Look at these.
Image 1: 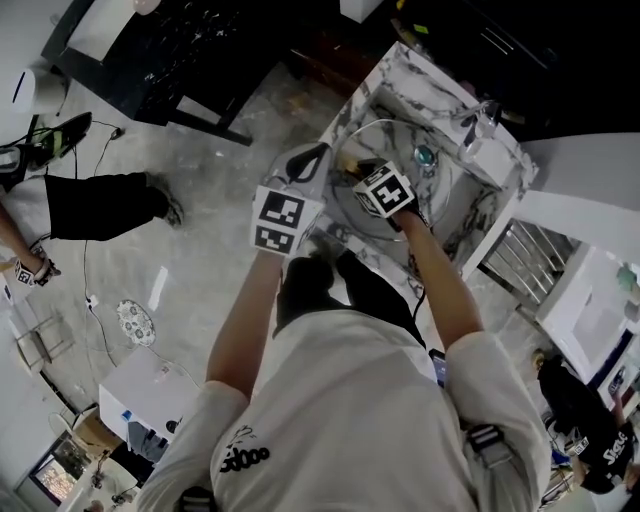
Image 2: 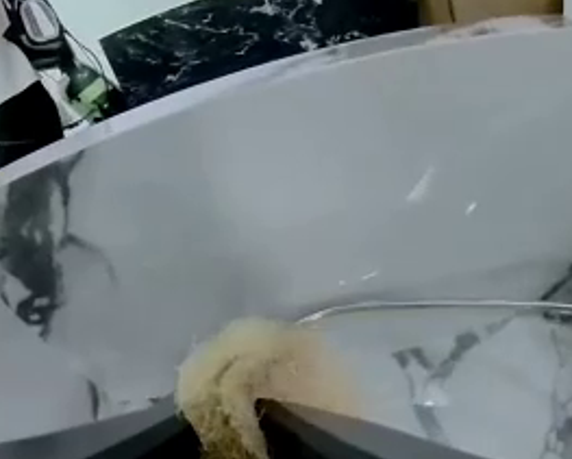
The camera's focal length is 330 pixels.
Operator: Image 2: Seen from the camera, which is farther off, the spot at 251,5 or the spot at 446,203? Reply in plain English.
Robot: The spot at 251,5 is more distant.
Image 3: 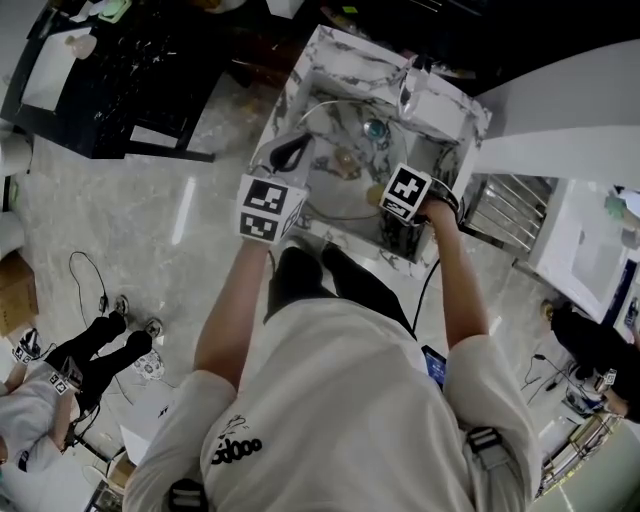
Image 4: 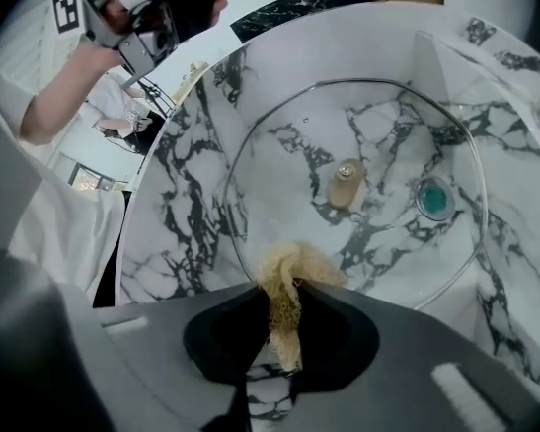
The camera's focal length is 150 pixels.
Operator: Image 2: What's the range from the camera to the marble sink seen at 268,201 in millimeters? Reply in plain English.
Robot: 114mm.
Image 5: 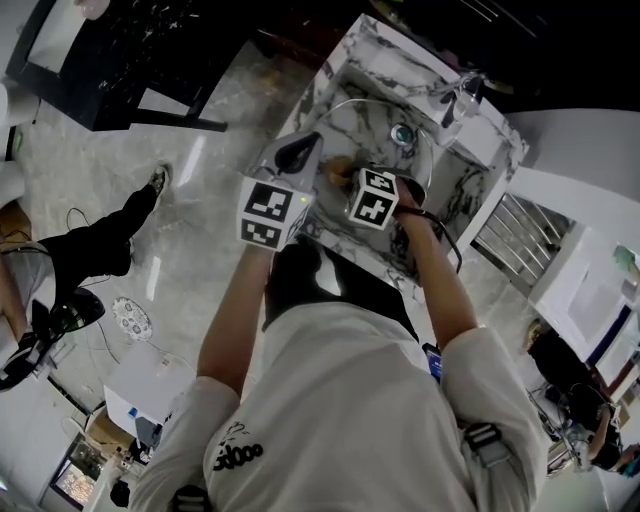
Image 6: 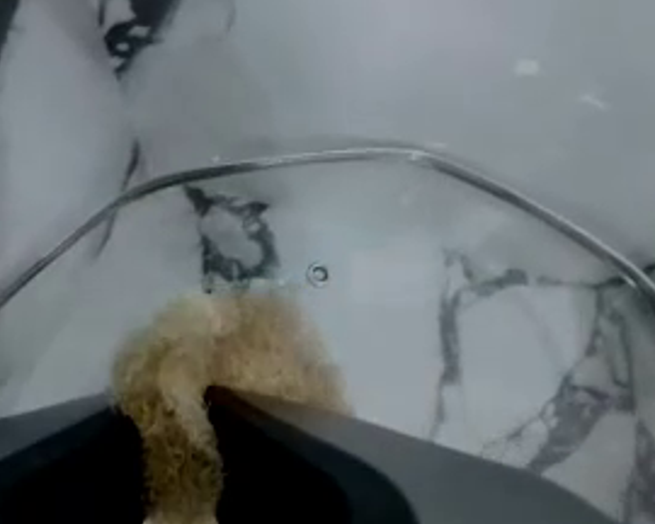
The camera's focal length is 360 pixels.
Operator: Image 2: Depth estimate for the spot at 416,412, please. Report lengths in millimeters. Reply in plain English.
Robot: 161mm, roughly.
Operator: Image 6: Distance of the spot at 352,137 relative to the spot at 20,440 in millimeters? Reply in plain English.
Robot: It comes to 163mm.
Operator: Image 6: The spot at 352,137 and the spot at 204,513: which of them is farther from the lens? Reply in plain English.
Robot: The spot at 352,137 is more distant.
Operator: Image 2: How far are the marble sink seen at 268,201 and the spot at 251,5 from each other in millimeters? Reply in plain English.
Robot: I'd say 464mm.
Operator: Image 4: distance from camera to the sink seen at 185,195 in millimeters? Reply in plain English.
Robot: Depth: 151mm.
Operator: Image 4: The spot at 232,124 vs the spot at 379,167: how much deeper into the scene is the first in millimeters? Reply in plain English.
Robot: Depth difference is 64mm.
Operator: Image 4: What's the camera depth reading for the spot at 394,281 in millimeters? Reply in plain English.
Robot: Maybe 128mm.
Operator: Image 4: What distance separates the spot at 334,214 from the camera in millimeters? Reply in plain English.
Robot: Depth: 184mm.
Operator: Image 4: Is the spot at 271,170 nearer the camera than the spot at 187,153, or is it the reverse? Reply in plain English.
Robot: The spot at 187,153 is closer.
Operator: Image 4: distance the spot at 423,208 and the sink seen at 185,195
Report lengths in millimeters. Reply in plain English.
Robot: approx 279mm
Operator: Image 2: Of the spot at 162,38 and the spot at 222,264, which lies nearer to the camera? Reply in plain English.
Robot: Pretty sure it's the spot at 222,264.
